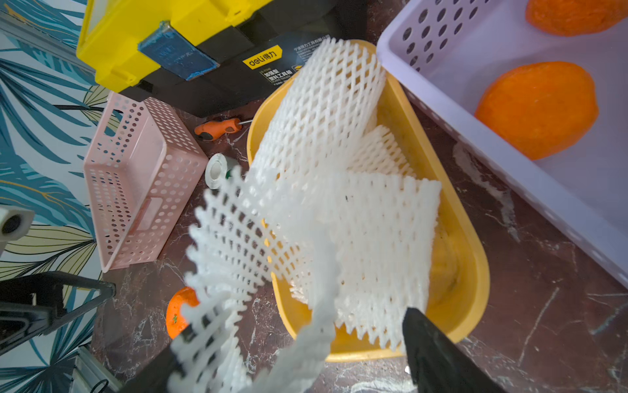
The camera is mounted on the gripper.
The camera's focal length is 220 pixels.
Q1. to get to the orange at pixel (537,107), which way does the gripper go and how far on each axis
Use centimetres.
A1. 14.6 cm to the right, 7.1 cm up and 8.9 cm forward to reach the orange at pixel (537,107).

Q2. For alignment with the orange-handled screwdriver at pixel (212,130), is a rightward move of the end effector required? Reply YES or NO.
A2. NO

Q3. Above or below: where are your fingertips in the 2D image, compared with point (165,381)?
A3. In the 2D image, the fingertips are above point (165,381).

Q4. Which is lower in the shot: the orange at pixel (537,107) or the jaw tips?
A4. In the shot, the jaw tips appear lower than the orange at pixel (537,107).

